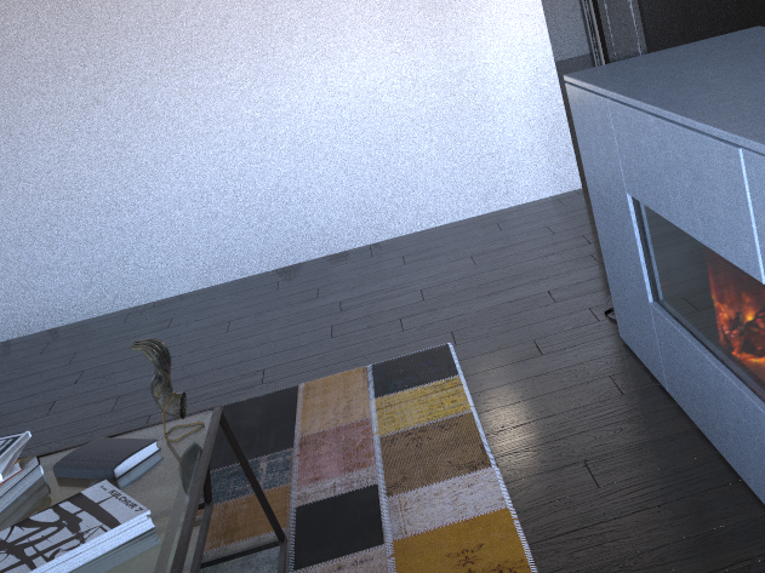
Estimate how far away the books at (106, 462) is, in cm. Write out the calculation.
Edge pixels: (63, 457), (154, 457)
Real size ~ 18.7 cm
Apparent size = 154 - 63 = 91 px
Focal length ~ 1080 px
Distance = focal length * real size / apparent size = 1080 * 18.7 / 91 = 221.9 cm
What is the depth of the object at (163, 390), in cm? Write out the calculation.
Edge pixels: (149, 338), (185, 438)
Real size ~ 22.4 cm
Apparent size = sqrt((185 - 149)**2 + (438 - 338)**2) = 106 px
Distance = focal length * real size / apparent size = 1080 * 22.4 / 106 = 228.2 cm
